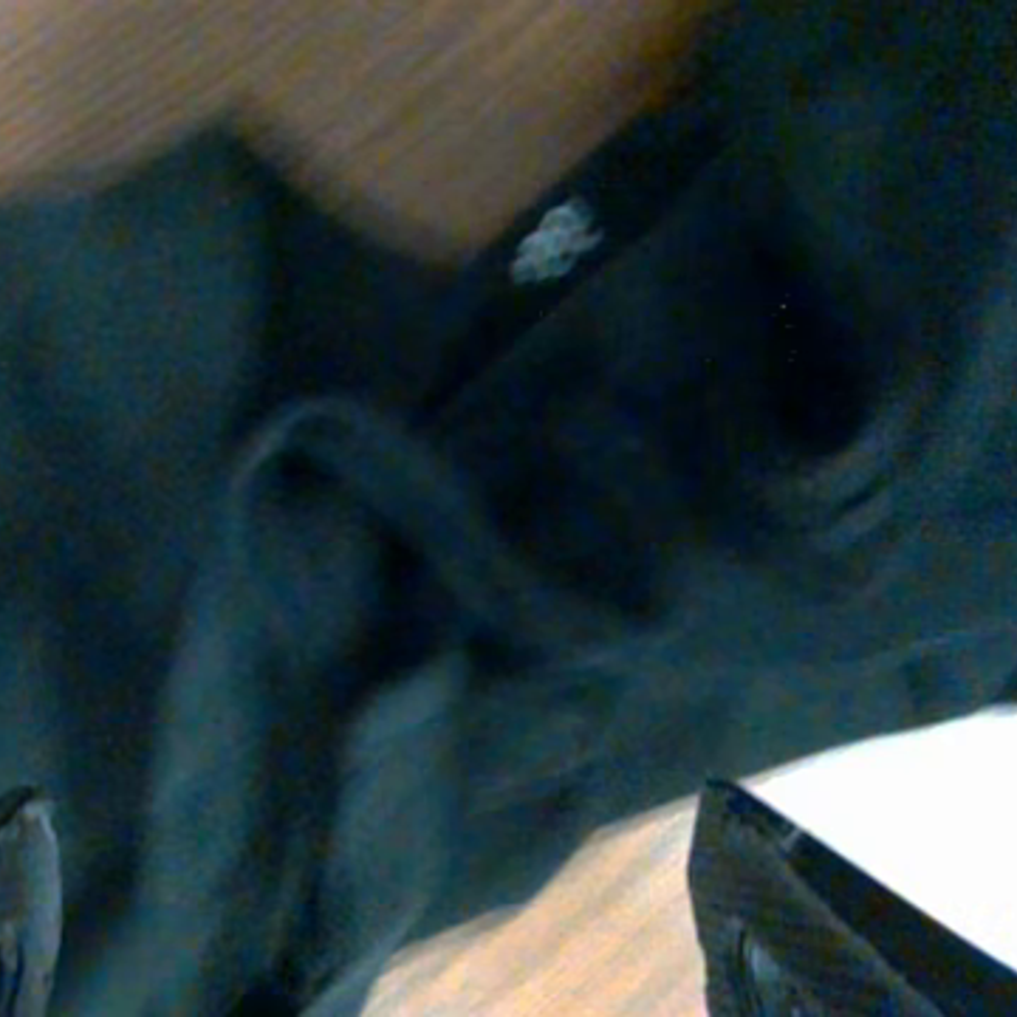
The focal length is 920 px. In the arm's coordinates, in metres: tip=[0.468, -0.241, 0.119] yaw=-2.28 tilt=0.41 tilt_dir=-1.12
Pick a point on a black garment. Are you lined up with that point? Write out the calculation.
Black garment: pixel (238, 526)
Where the gripper would land: (290, 614)
Offset right in the image ≈ -0.012 m
Offset up in the image ≈ 0.020 m
Image right, in the arm's axes = (cos(yaw), sin(yaw)) = (cos(-2.28), sin(-2.28)) = (-0.651, -0.759)
Image up, in the arm's axes = (-sin(yaw), cos(yaw)) = (0.759, -0.651)
Move = offset right × image right + offset up × image up = -0.012 × (-0.651, -0.759) + 0.020 × (0.759, -0.651) = (0.023, -0.004) m
Target = tip + move = (0.468, -0.241) + (0.023, -0.004) = (0.491, -0.245) m
Length of the move = √(0.023² + (-0.004)²) = 0.023 m
Lined up (within 0.02 m)? 0.023 ≥ 0.02, so no
